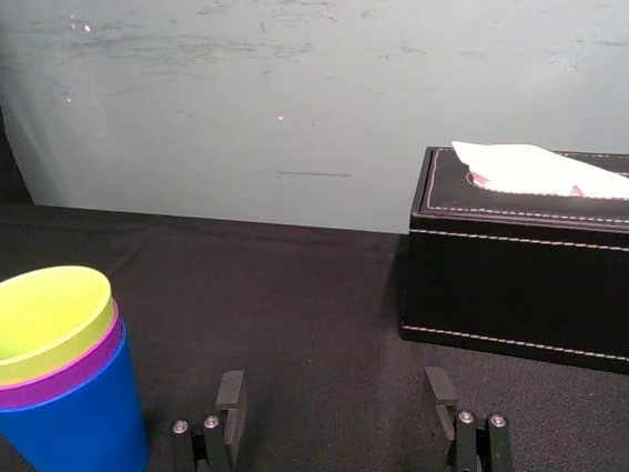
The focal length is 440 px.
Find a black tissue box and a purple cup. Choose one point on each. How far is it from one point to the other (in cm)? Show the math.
Black tissue box: pixel (547, 278), depth: about 24.4 cm
Purple cup: pixel (31, 392), depth: about 15.7 cm
Gap in the image plane: about 23.8 cm
Depth gap = 24.4 - 15.7 = 8.7 cm
Distance = sqrt(gap in the image plane^2 + depth gap^2) = sqrt(23.8^2 + 8.7^2) = 25.3 cm
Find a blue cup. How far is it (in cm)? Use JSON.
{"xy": [83, 439], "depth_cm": 18.0}
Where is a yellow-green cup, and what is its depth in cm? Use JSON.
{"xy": [37, 320], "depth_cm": 20.3}
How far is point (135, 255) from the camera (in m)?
0.418
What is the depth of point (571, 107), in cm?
55.3
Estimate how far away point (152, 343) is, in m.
0.310
